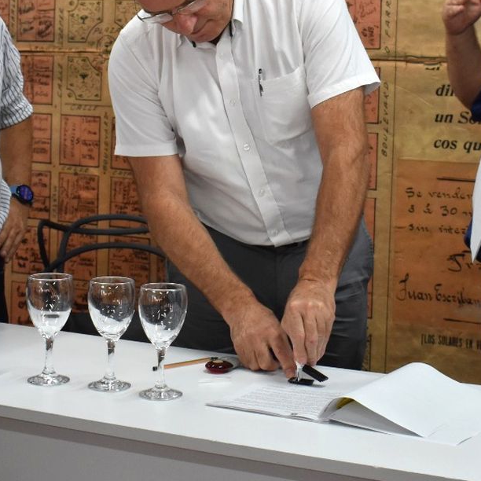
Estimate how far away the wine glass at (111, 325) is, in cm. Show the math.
Endpoints: (111, 276), (111, 392)
Real size ≈ 19.6 cm
Size in the image = 392 - 276 = 116 px
Focal length ≈ 990 px
Depth = focal length × real size / size in the image = 990 × 19.6 / 116 = 167.3 cm
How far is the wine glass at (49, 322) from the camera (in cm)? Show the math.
Endpoints: (49, 272), (49, 385)
Real size ≈ 19.7 cm
Size in the image = 385 - 272 = 113 px
Depth = focal length × real size / size in the image = 990 × 19.7 / 113 = 172.6 cm
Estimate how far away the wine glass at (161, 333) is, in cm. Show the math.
Endpoints: (162, 282), (162, 401)
Real size ≈ 19.8 cm
Size in the image = 401 - 282 = 119 px
Depth = focal length × real size / size in the image = 990 × 19.8 / 119 = 164.7 cm
